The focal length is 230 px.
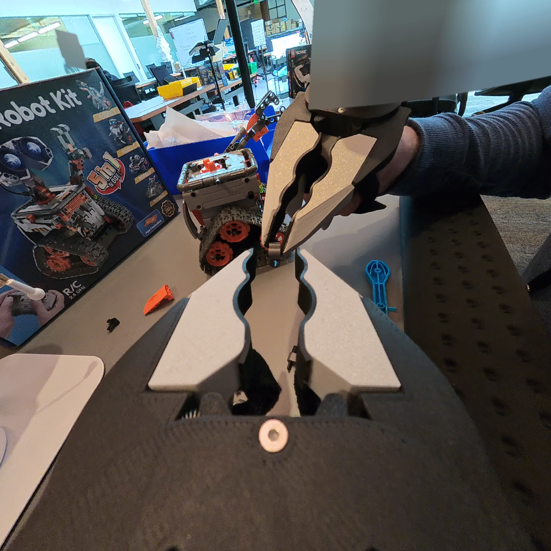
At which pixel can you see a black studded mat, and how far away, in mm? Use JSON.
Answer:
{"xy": [477, 327], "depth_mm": 190}

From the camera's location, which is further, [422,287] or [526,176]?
[526,176]

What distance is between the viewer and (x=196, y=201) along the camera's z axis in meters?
0.274

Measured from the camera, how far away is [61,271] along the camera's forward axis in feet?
1.032

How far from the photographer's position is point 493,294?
0.207 meters

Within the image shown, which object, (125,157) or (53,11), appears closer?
(125,157)

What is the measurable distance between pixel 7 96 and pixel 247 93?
1343 millimetres

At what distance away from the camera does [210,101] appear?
8.455ft

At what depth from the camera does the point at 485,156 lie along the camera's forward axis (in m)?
0.256

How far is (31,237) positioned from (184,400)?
365 millimetres

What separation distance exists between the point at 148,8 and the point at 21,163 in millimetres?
7540

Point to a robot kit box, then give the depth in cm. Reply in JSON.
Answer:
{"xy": [59, 178], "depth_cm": 29.9}

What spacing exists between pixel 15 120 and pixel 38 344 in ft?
0.862

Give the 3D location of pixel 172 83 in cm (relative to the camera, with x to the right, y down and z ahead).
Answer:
(-96.6, -180.4, 217.7)

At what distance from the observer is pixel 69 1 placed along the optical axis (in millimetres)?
4525

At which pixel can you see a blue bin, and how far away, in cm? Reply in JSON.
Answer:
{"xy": [178, 157], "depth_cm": 46.9}

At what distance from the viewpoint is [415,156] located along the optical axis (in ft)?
0.794

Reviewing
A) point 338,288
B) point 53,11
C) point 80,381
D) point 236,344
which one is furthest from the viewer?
point 53,11

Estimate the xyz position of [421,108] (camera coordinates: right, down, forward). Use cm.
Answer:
(90.7, -103.9, 143.4)

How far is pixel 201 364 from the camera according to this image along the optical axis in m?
0.068
